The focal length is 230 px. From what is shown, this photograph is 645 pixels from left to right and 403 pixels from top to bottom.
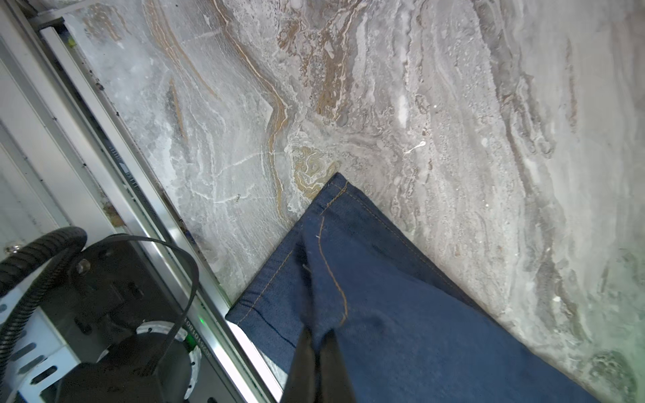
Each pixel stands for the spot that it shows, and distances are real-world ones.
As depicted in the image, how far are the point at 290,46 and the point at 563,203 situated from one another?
38.7cm

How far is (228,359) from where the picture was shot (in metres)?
0.20

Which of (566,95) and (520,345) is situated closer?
(520,345)

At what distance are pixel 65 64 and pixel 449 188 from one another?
0.37 meters

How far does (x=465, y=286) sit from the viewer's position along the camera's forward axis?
0.853 feet

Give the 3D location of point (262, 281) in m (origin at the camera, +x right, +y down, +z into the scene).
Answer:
(-0.048, 0.062, 0.203)

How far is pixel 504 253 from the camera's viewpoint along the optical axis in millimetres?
274

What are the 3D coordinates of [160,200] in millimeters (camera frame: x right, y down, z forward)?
(-131, -6, 191)

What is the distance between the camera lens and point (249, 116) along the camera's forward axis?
20.8 cm

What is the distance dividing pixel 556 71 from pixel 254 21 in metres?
0.39

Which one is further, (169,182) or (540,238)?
(540,238)

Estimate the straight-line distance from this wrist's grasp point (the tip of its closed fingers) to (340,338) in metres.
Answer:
0.14

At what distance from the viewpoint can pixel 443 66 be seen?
258mm

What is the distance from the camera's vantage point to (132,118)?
0.19 meters

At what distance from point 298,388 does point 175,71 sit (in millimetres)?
235

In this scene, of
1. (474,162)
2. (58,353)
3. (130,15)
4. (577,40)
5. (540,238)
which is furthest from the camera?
(577,40)

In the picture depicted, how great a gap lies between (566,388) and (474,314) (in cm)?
16.4

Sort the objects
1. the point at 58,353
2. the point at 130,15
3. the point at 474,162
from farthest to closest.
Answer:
the point at 474,162 > the point at 130,15 > the point at 58,353

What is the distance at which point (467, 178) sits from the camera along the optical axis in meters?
0.26

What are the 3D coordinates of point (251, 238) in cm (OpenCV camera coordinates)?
(-5.8, 2.6, 20.6)

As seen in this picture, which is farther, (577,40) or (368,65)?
(577,40)

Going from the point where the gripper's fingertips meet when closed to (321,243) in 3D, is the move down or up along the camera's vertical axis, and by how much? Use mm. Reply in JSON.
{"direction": "up", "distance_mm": 19}

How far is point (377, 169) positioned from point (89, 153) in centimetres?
25.1

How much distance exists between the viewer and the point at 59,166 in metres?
0.17

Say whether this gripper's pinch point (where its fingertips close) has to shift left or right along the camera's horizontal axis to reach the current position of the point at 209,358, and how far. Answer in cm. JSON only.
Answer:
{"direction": "left", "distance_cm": 7.5}

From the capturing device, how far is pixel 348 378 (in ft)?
0.21

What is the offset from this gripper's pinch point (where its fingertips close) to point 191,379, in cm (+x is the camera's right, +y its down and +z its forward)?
(-5.7, 2.4, 1.2)
